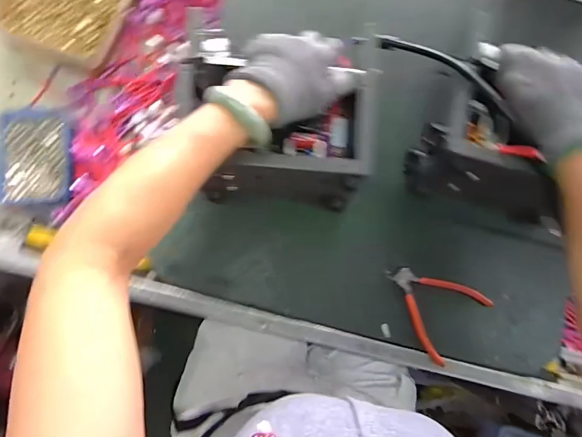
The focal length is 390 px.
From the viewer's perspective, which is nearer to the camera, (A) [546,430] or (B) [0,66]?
(A) [546,430]

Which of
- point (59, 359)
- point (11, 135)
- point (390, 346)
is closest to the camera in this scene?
point (59, 359)

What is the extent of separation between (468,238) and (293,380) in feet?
1.153

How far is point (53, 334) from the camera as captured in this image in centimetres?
25.9

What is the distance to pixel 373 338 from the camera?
0.543 meters

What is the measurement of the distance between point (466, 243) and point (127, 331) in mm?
529

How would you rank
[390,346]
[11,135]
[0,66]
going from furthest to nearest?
[0,66], [11,135], [390,346]

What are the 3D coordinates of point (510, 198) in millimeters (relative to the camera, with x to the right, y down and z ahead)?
(308, -28, 549)

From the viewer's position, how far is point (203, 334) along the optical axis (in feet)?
2.122

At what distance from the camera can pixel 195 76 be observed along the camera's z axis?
434 mm

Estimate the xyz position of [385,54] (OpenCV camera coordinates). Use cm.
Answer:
(15.9, -27.6, 66.4)

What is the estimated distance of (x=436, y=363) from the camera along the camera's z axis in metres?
0.529

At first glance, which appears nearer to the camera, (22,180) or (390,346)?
(390,346)

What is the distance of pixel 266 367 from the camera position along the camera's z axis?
1.953ft

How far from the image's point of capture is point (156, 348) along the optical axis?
3.880 feet

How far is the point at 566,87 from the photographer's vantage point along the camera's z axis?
0.394 m

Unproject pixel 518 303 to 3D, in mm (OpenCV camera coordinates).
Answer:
(329, 123, 566)

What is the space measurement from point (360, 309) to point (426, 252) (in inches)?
8.09

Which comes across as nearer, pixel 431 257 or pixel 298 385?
pixel 298 385

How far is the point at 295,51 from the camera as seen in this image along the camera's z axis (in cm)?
39.1

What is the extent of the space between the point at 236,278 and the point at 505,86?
15.54 inches

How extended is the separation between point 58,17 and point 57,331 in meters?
0.611

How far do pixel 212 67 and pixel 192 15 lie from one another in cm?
6.2
